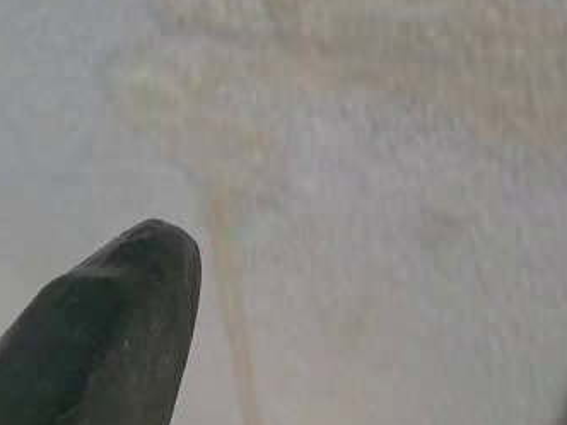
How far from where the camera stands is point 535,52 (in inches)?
4.16

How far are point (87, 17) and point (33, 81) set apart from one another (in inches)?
1.25

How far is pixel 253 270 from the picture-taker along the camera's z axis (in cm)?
17.1

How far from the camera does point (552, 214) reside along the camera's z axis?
4.59 inches

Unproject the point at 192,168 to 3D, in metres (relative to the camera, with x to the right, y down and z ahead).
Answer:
(-0.021, -0.010, 0.166)

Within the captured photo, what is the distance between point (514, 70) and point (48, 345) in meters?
0.08

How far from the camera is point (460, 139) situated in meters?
0.12

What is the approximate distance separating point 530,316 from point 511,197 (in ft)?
0.08

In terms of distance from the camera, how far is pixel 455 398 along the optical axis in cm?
15.1

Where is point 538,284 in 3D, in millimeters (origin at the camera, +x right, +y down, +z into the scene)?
(47, 13, 125)

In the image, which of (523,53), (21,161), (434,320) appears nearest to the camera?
(523,53)

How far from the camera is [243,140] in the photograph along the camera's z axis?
0.15 m

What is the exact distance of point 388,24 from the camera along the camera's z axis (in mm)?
119

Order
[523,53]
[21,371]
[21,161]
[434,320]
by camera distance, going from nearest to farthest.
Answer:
[21,371], [523,53], [434,320], [21,161]

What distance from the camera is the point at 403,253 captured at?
0.14 meters

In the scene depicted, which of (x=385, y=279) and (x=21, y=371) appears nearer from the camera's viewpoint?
(x=21, y=371)

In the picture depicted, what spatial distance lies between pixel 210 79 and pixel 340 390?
81 millimetres

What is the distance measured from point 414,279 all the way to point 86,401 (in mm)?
90

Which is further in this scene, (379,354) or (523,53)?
(379,354)

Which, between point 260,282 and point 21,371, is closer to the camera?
point 21,371

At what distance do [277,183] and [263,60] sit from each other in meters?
0.03

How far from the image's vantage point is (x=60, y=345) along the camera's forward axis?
0.222 ft

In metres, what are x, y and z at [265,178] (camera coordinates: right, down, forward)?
(-0.004, -0.007, 0.154)
